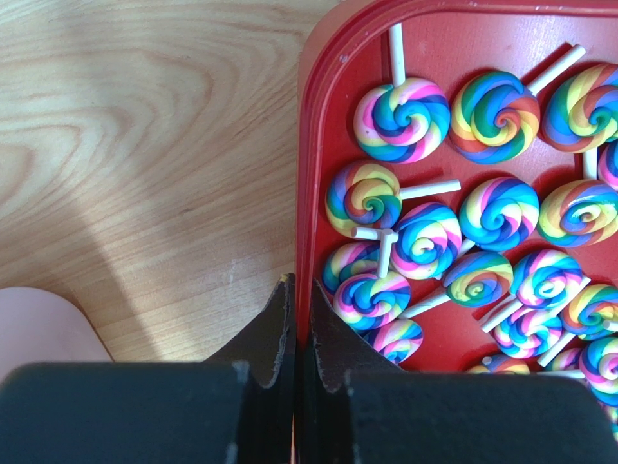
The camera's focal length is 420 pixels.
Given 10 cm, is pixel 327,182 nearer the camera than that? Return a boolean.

False

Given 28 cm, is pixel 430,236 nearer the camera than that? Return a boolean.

True

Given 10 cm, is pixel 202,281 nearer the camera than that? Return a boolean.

False

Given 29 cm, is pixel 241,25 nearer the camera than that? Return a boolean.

True

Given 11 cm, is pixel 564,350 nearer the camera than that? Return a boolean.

False

